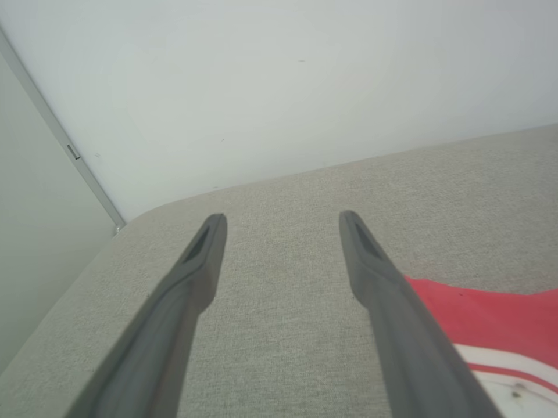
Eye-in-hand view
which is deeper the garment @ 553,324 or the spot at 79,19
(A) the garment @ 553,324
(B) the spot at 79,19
B
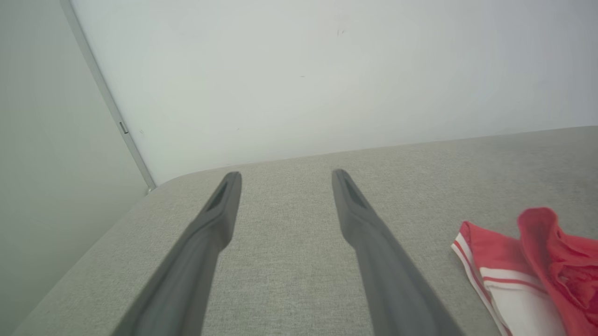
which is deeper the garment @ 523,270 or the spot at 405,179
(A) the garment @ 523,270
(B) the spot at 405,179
B
